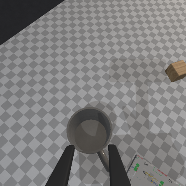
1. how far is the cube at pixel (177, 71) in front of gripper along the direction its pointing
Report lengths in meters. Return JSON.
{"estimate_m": 0.247}
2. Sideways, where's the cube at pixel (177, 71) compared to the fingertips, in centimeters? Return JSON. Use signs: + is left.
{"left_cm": -18.4}
